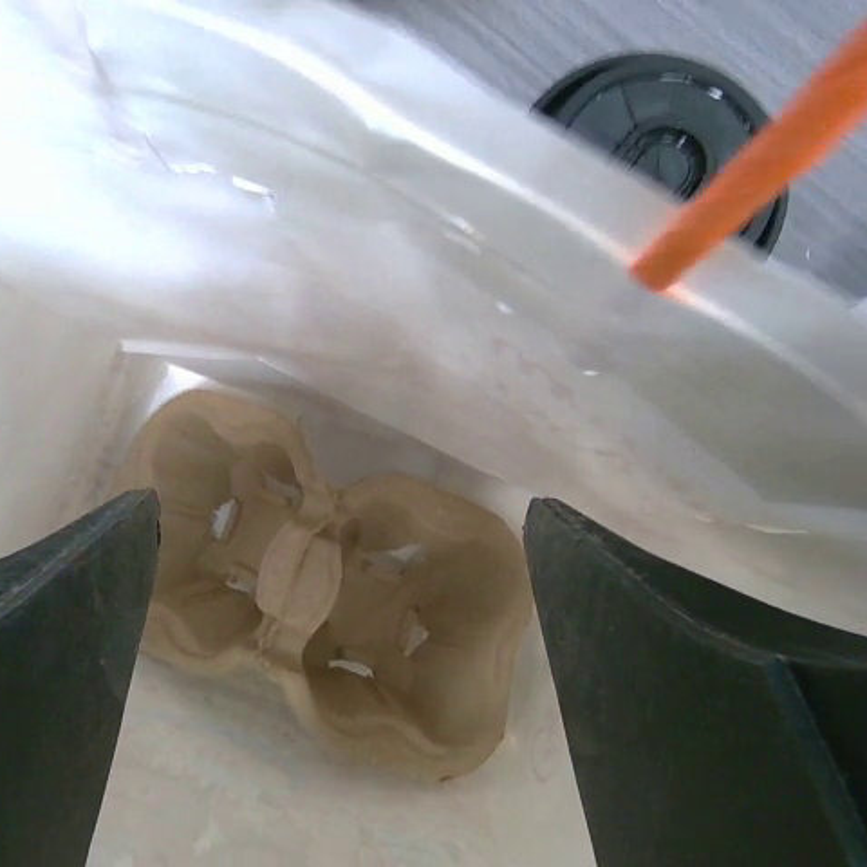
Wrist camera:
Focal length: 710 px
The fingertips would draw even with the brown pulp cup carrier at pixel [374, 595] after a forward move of 61 mm.
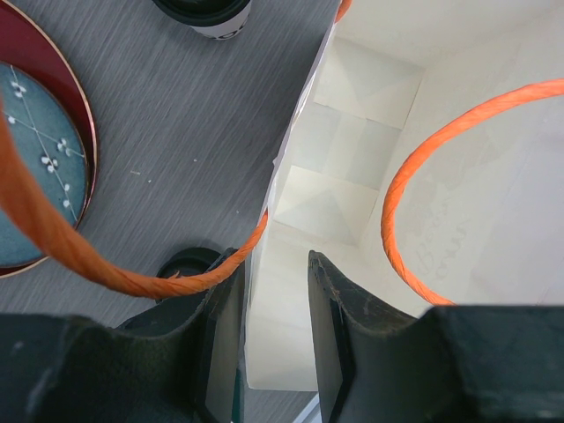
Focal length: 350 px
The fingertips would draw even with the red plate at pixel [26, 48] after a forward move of 259 mm.
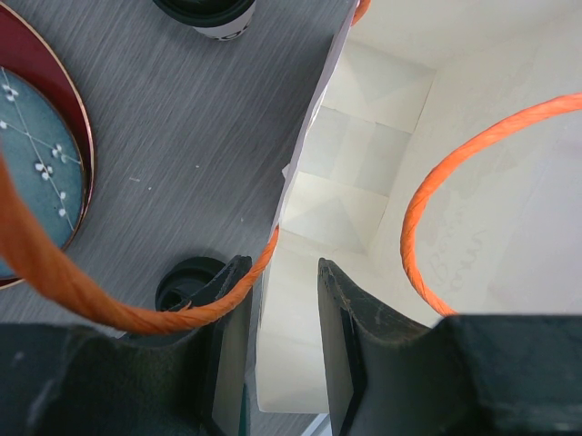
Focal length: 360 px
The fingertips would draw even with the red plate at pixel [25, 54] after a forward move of 253 mm.
